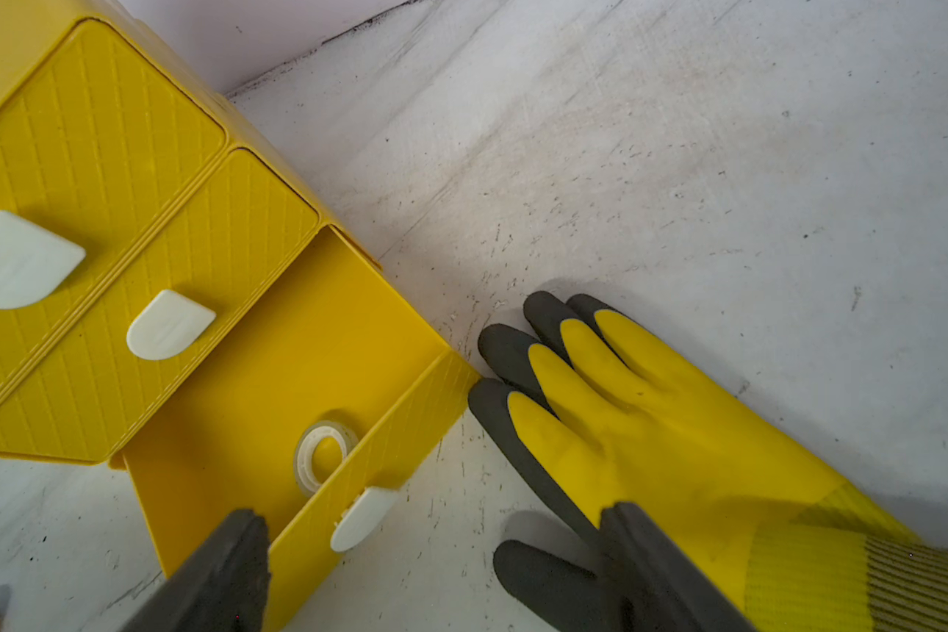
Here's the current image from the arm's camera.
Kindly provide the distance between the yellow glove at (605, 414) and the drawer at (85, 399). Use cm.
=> It comes to 26.2 centimetres.
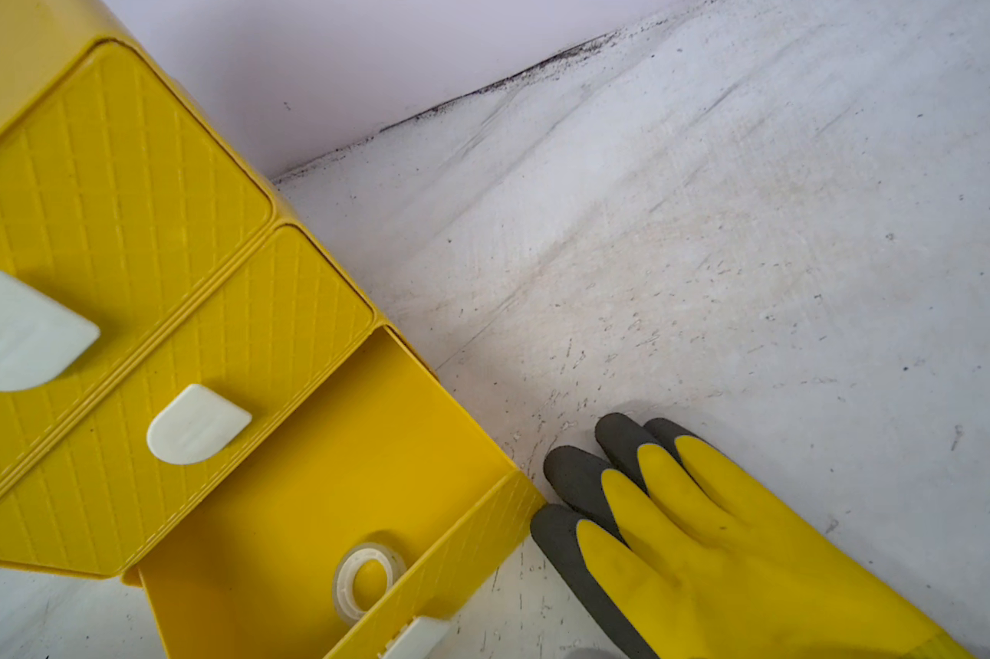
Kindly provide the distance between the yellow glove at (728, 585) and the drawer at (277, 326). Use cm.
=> It comes to 22.3 centimetres.
